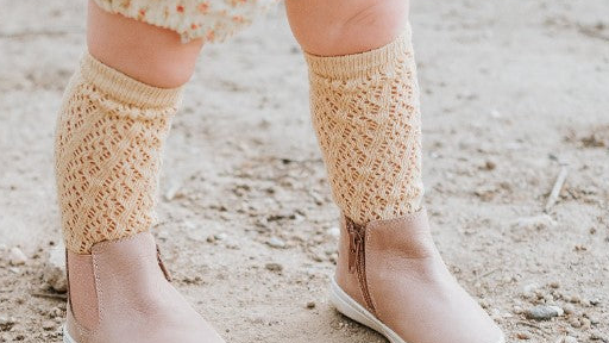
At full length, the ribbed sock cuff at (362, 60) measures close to 6.8 cm.
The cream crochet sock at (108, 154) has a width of 6.9 cm.
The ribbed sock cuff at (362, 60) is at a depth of 104.6 cm.
